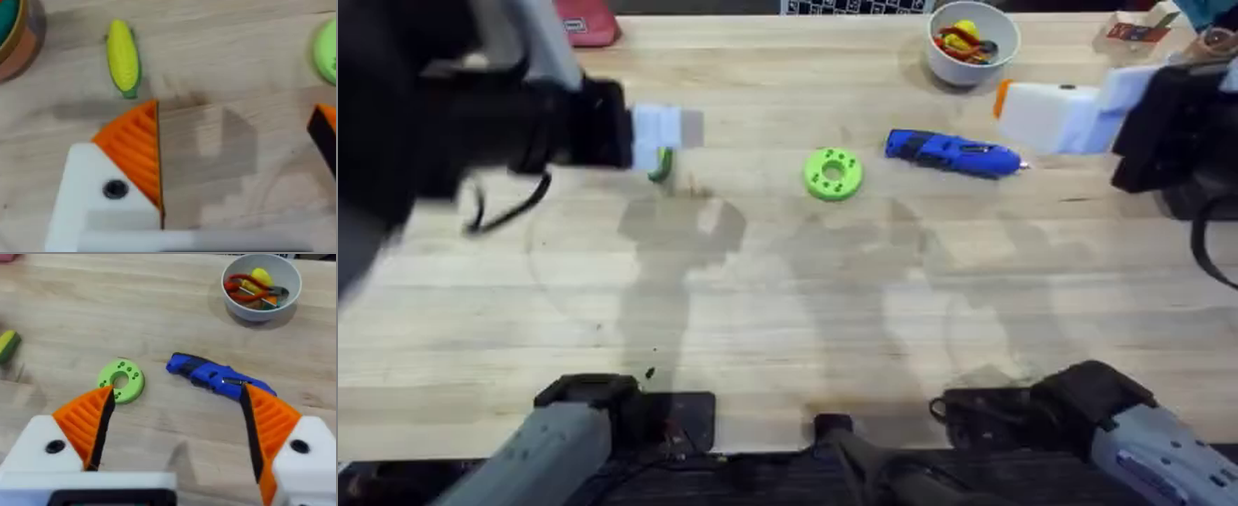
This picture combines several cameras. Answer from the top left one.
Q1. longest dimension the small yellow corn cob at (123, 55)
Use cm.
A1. 9.3 cm.

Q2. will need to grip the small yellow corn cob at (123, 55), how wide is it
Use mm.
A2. 37 mm.

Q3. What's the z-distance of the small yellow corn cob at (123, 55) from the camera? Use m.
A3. 0.372 m.

